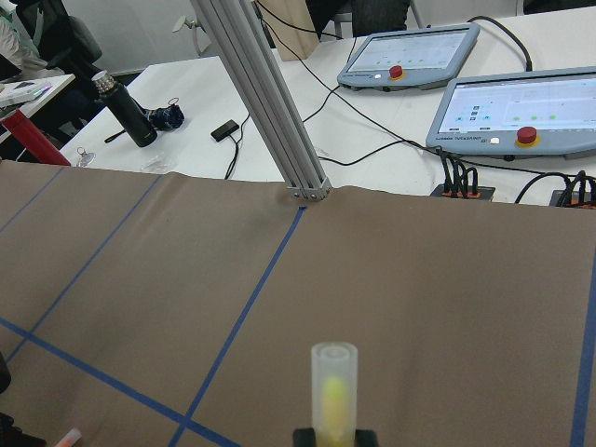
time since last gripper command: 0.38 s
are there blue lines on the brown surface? yes, several blue lines run across it.
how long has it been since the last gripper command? it's been 0.38 s since the last gripper command.
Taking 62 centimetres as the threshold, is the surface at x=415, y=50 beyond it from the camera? Yes.
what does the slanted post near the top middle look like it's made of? silvery metal, probably aluminum
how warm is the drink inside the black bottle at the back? can't tell, a photo doesn't show the temperature of anything inside the bottle.
